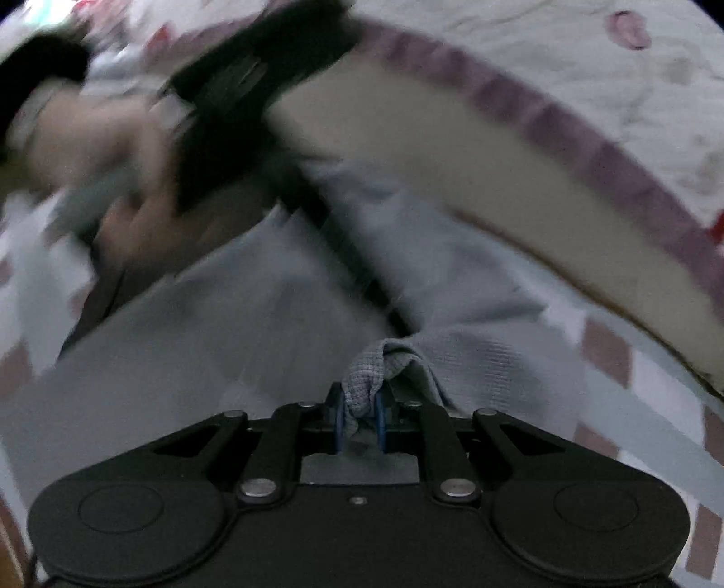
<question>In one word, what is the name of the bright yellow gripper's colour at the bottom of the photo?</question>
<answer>Black</answer>
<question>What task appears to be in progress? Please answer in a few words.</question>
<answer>Handling or folding grey fabric</answer>
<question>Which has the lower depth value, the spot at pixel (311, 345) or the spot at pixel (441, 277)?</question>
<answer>The spot at pixel (311, 345).</answer>
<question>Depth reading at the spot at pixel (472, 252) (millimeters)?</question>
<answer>284 mm.</answer>
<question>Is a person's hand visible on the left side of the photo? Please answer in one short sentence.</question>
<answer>Yes, a blurred hand is visible on the left side.</answer>
